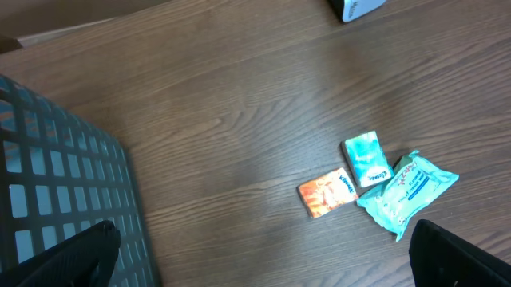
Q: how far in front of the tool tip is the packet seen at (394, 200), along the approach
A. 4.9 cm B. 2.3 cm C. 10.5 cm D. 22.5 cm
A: D
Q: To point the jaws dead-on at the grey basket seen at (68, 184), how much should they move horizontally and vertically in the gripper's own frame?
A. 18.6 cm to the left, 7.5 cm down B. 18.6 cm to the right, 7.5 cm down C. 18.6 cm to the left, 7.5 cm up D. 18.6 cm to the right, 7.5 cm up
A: A
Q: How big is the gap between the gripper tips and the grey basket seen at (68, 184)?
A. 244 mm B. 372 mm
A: A
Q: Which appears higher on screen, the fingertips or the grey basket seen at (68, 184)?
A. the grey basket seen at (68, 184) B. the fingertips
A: A
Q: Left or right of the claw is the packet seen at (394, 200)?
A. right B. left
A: A
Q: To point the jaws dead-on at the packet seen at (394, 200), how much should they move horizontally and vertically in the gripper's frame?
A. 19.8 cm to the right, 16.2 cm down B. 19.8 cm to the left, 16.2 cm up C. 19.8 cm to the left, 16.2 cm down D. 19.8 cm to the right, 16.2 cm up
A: A
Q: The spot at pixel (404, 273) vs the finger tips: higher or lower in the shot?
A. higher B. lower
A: B
